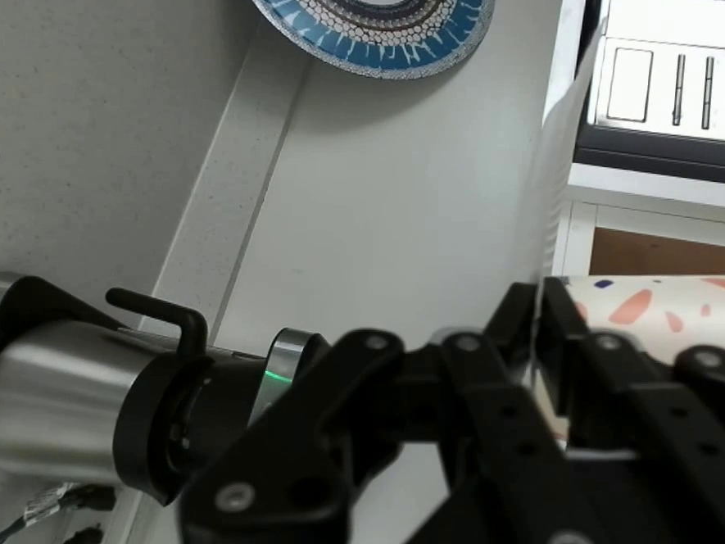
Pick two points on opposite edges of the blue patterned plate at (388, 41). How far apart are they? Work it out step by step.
Physical size ≈ 35.1 cm
Opposite edges: (266, 16), (490, 16)
Size in pixels = 490 − 266 = 224 px
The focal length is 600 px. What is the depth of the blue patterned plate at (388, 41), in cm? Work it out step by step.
Distance = focal length × physical size / size in pixels = 600 × 35.1 / 224 = 94.0 cm
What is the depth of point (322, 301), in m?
0.818
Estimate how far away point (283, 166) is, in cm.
90.0
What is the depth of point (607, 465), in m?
0.097
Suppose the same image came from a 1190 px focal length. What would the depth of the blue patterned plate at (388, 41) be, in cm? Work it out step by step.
Distance = focal length × physical size / size in pixels = 1190 × 35.1 / 224 = 186.5 cm
